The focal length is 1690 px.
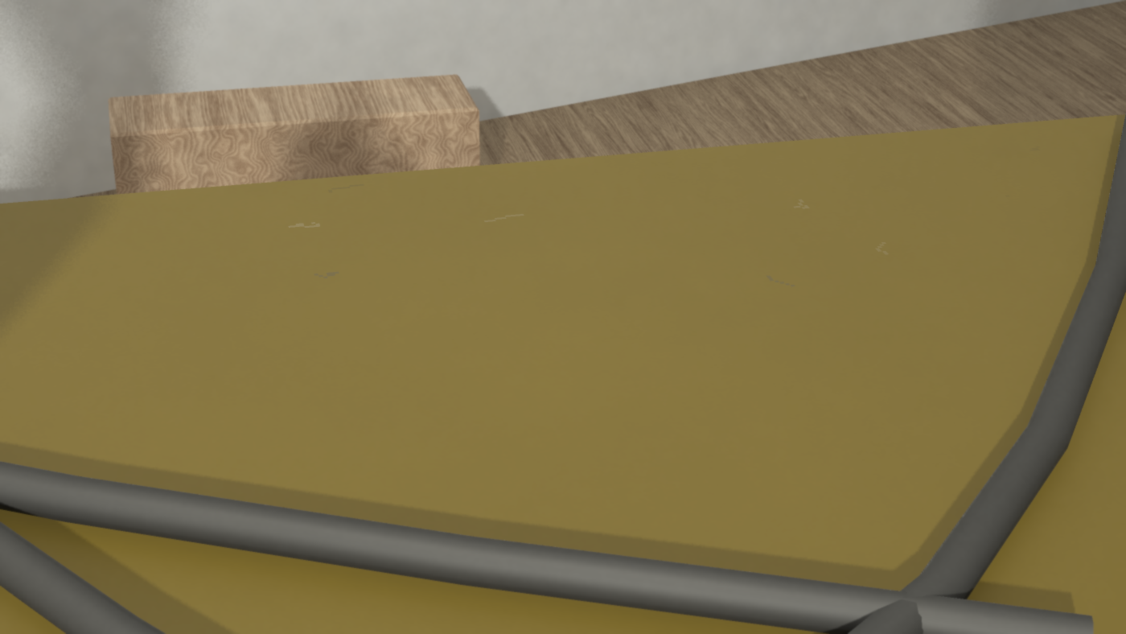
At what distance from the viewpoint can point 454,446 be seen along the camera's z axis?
0.246m

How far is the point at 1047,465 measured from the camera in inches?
9.33

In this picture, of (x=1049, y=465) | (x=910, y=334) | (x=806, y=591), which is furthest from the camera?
(x=910, y=334)

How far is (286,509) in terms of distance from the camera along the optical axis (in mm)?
220

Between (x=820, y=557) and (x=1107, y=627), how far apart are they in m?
0.037

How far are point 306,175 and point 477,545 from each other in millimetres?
1990

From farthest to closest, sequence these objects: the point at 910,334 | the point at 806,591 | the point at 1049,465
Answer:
the point at 910,334 > the point at 1049,465 > the point at 806,591

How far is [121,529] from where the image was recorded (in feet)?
0.733

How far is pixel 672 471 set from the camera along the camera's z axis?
0.242m

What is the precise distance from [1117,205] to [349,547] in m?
0.171

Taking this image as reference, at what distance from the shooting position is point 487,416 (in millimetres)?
254

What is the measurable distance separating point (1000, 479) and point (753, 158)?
0.130 meters

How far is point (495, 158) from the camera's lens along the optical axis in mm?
2688

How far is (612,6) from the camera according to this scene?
287.2 cm

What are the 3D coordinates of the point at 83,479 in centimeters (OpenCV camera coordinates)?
(-6.4, 2.2, 22.5)

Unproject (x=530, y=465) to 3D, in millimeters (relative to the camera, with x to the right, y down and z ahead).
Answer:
(-5, 21, 242)

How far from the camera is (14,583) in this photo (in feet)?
0.684

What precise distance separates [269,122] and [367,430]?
192.3 centimetres

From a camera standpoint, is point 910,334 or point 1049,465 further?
point 910,334

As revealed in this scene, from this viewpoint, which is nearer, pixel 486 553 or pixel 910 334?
pixel 486 553

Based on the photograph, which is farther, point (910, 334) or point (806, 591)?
point (910, 334)

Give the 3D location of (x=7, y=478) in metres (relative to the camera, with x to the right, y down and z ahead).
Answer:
(-0.074, 0.022, 0.226)
